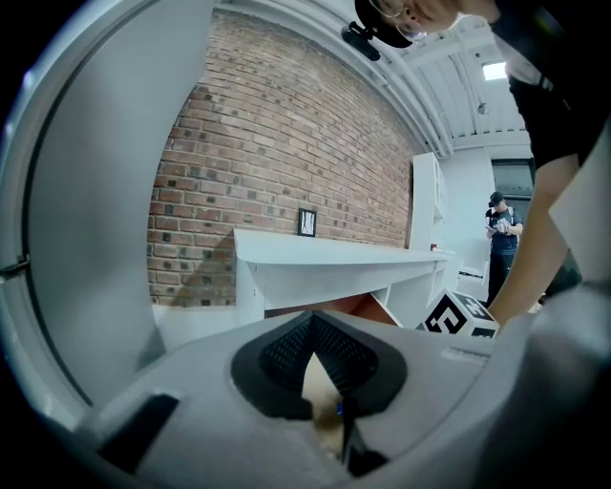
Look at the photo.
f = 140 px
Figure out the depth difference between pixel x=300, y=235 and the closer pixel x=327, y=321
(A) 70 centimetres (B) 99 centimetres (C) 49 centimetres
(A) 70 centimetres
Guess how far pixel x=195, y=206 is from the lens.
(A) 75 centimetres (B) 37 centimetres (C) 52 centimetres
(C) 52 centimetres
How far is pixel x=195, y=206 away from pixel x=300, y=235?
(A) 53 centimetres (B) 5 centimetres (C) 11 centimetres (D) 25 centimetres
(A) 53 centimetres
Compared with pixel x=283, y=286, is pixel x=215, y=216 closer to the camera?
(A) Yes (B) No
(B) No
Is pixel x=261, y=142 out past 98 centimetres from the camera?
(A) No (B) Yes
(A) No
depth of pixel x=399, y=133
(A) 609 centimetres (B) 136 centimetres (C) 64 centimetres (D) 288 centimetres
(B) 136 centimetres
